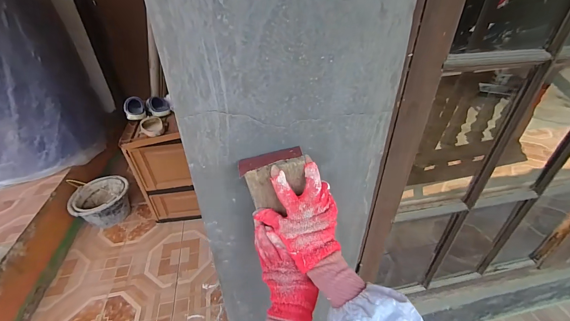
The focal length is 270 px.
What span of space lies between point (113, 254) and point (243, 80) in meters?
1.478

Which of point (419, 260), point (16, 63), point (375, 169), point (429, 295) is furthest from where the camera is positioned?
point (419, 260)

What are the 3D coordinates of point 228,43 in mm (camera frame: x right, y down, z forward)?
(-70, -146, 334)

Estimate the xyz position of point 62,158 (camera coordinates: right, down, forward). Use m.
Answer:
(-1.261, -0.010, 1.524)

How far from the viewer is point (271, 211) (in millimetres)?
414

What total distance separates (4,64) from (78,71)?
1.128 ft

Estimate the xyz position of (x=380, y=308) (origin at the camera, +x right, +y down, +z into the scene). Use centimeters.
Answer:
(12.0, 18.5, 33.3)

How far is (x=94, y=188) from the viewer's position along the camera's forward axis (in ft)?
5.219

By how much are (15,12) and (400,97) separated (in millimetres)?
1740

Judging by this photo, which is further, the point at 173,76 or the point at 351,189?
the point at 351,189

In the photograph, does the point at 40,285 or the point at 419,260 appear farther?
the point at 419,260

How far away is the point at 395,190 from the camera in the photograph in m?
0.580

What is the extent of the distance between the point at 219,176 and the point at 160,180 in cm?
112.0

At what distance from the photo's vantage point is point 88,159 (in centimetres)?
164.6

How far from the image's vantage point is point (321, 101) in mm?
393

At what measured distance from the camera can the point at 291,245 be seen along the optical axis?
39.1cm

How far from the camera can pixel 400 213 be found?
64.6 centimetres

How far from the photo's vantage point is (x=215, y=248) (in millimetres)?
538

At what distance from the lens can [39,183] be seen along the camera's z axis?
145.2cm

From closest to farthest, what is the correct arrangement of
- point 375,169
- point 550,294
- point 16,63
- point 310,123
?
point 310,123, point 375,169, point 550,294, point 16,63

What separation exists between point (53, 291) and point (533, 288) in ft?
6.894

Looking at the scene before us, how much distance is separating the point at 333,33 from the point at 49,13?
1790mm

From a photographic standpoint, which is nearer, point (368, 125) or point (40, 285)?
point (368, 125)
